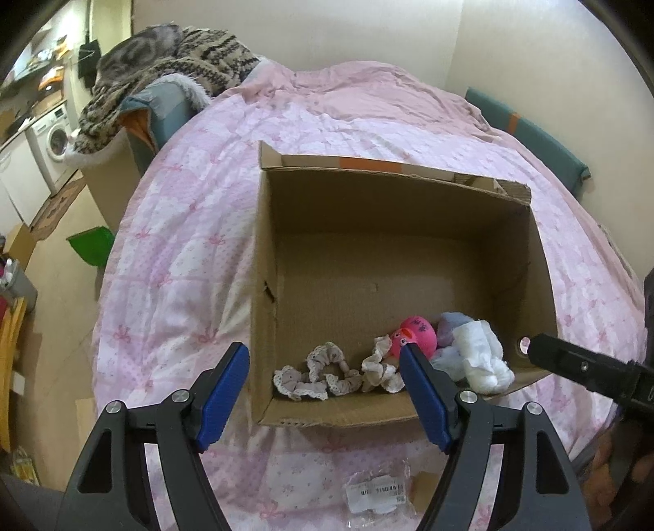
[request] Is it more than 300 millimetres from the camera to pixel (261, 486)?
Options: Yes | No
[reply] No
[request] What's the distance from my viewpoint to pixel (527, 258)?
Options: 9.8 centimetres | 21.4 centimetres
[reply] 21.4 centimetres
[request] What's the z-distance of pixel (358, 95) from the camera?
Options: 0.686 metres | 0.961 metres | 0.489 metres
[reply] 0.961 metres
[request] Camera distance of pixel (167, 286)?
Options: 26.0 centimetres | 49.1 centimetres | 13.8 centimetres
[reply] 26.0 centimetres
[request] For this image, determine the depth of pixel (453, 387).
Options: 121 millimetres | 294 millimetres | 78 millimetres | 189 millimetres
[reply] 78 millimetres
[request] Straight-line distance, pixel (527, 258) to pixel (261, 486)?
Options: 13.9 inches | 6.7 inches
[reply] 13.9 inches
